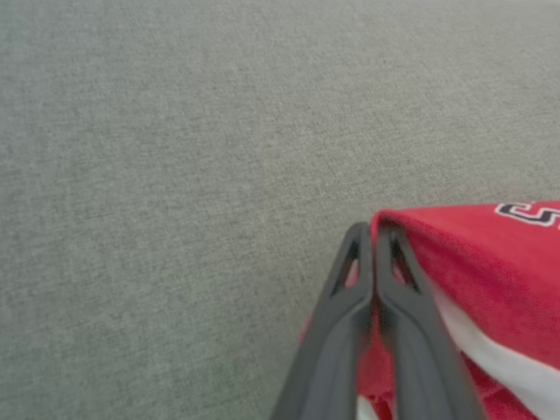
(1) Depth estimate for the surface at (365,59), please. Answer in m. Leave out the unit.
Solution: 0.235
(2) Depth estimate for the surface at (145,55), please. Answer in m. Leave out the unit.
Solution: 0.202
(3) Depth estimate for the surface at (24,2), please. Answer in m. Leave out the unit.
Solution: 0.213
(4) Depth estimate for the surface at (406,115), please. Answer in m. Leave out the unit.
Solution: 0.213
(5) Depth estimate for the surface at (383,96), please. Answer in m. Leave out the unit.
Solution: 0.218
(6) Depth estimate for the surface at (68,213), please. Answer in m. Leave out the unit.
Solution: 0.154
